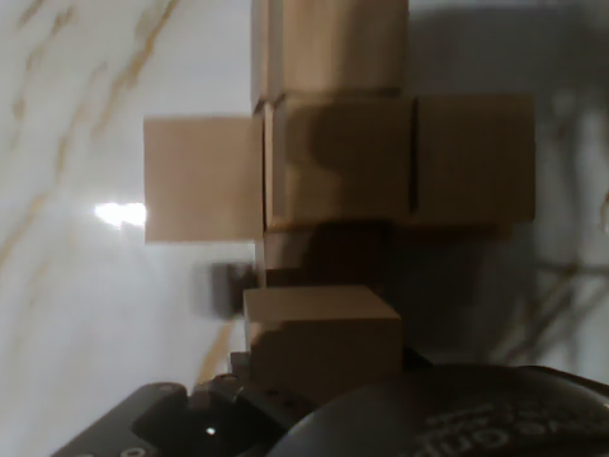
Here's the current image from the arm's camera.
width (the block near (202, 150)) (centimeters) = 6
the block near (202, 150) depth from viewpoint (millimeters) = 272
